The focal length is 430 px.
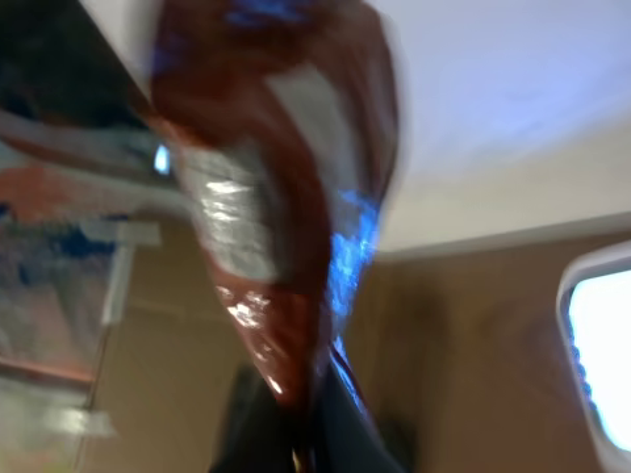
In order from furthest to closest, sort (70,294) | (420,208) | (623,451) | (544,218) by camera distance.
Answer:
(70,294) → (420,208) → (544,218) → (623,451)

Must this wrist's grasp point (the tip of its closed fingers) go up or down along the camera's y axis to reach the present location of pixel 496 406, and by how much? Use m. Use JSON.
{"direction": "down", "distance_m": 0.141}

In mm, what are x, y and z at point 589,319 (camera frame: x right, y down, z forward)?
(145, 44, 233)

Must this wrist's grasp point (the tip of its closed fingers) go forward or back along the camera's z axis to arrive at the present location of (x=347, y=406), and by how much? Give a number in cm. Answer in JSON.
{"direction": "back", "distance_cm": 2.6}

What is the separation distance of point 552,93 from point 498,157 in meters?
0.09

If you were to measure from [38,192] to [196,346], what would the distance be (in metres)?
0.51

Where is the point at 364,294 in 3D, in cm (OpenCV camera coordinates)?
(12.1, 14.5, 107.2)

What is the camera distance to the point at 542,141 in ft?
0.80

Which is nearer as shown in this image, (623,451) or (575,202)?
(623,451)

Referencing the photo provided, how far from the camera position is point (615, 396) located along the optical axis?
22.1 centimetres

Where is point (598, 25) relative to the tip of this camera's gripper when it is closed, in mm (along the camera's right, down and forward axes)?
(99, -105, 51)

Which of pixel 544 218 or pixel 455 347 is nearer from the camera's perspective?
pixel 544 218

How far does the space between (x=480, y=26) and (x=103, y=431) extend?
1087 mm

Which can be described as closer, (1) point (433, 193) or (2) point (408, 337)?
(1) point (433, 193)

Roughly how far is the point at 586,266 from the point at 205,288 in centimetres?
85.2

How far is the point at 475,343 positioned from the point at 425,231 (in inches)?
7.15

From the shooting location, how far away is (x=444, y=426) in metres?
0.55

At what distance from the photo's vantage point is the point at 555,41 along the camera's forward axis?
0.16m

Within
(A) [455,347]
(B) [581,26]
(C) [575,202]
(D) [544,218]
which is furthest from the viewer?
(A) [455,347]

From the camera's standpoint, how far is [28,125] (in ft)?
2.83

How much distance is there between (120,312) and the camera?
95.7 cm

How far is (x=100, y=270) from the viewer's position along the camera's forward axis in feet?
3.15

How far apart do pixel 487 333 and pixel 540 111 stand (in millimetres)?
345

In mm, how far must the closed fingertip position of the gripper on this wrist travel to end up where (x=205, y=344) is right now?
937

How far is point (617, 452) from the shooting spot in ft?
0.72

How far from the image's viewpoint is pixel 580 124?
0.21 metres

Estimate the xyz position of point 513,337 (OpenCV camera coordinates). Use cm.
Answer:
(20.0, 10.2, 44.3)
